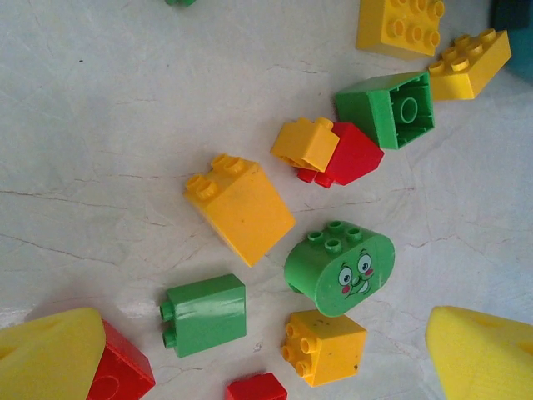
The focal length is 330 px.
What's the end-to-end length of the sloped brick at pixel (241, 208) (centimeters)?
4.8 centimeters end to end.
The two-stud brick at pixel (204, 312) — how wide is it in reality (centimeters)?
Around 4.0 centimeters, I'd say.
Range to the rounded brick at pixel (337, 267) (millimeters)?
That's 180 millimeters.
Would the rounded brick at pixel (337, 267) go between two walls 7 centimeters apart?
yes
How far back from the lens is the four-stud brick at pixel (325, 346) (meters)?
The depth is 0.190 meters.
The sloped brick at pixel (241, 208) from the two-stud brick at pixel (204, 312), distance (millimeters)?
Roughly 60 millimeters in a straight line.
